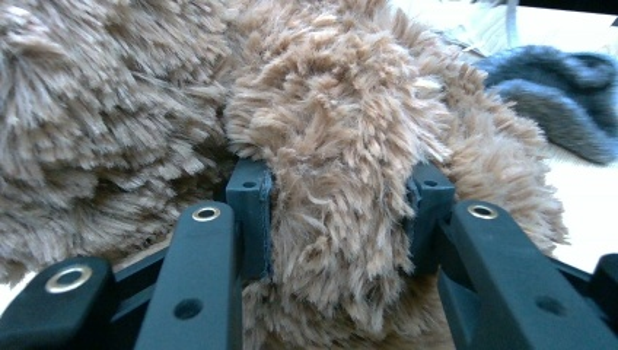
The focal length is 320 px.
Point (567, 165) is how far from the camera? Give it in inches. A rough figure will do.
Close to 10 in.
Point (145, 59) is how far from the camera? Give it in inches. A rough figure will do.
Close to 3 in.
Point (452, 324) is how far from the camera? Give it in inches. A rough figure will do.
Close to 3 in.
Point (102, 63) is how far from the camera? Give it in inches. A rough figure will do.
Close to 3 in.
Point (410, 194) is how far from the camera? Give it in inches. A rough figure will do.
Close to 3 in.
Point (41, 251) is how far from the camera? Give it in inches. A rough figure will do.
Close to 3 in.
